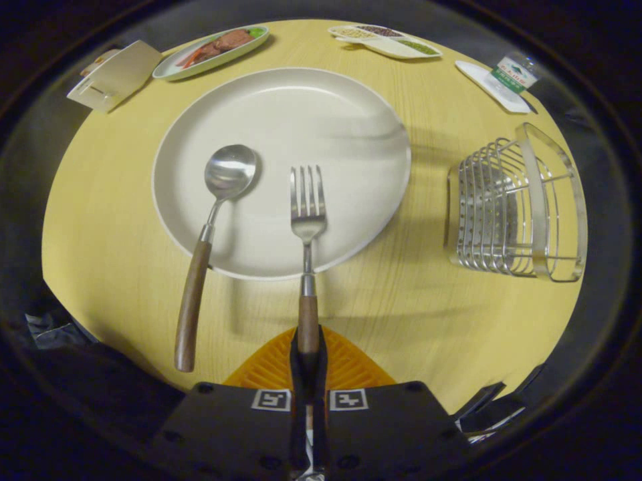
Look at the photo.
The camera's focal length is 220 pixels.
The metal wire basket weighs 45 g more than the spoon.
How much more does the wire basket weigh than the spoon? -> 45 g more
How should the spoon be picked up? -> Grip it by its brown handle and lift it gently off the plate's rim.
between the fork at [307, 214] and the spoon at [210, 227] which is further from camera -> fork
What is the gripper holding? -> It is holding a fork by its brown handle.
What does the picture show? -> A robot gripper works over a pale wooden table with a large white plate, a spoon, a fork, a wire basket and some dishes of food.
